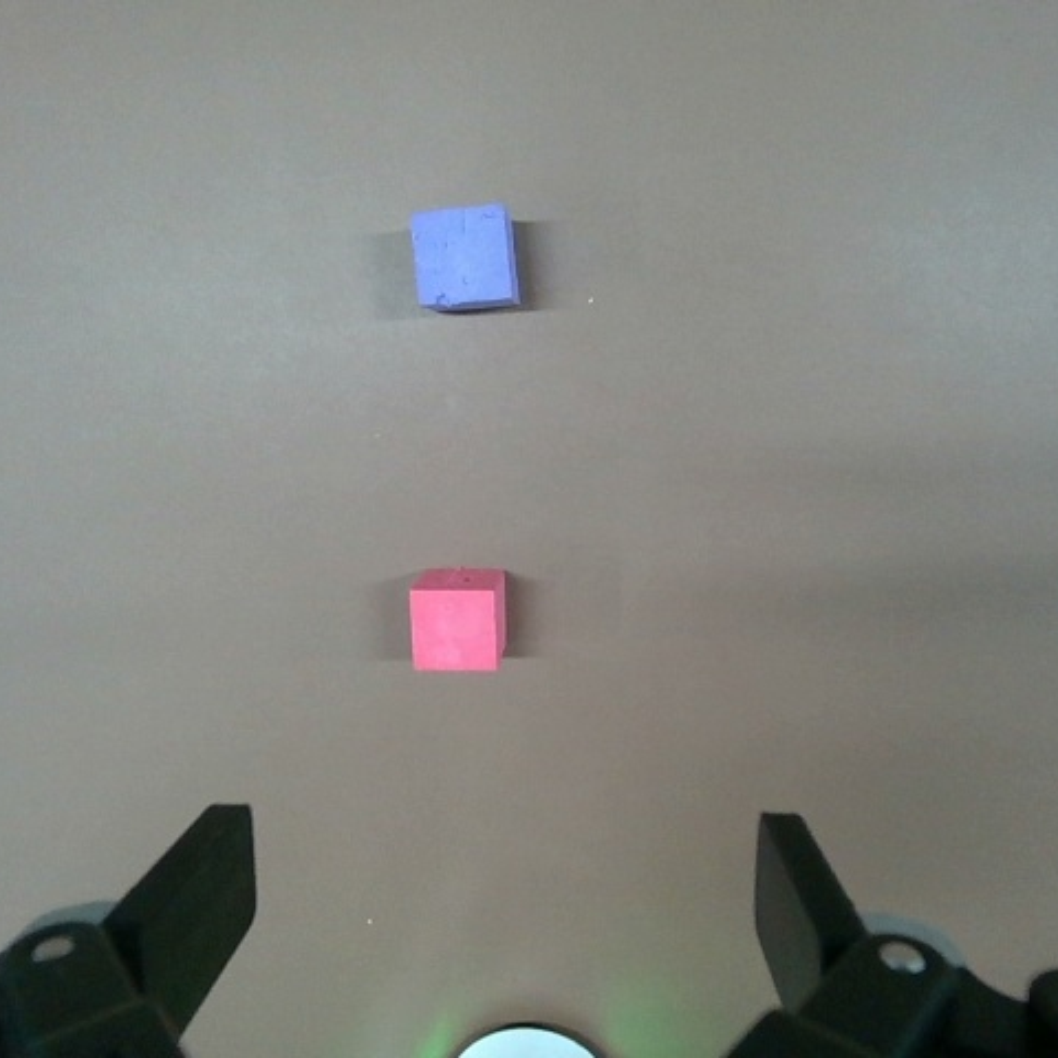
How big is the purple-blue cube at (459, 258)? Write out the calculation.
True size ~ 6.5 cm
Edges: (414, 263), (515, 253)
Apparent size = sqrt((515 - 414)**2 + (263 - 253)**2) = 101 px
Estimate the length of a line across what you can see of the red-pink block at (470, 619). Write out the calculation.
True size ~ 6.5 cm
Edges: (411, 619), (503, 619)
Apparent size = 503 - 411 = 92 px
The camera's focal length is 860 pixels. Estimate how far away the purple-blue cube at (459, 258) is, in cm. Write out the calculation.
Distance = focal length * true size / apparent size = 860 * 6.5 / 101 = 55.3 cm
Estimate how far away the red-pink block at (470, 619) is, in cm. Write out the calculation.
Distance = focal length * true size / apparent size = 860 * 6.5 / 92 = 60.8 cm
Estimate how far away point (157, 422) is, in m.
0.637
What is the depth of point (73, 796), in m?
0.702
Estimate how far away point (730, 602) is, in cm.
64.5
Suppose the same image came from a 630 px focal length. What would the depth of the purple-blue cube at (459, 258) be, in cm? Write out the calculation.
Distance = focal length * true size / apparent size = 630 * 6.5 / 101 = 40.5 cm
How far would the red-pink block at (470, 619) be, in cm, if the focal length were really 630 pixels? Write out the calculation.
Distance = focal length * true size / apparent size = 630 * 6.5 / 92 = 44.5 cm
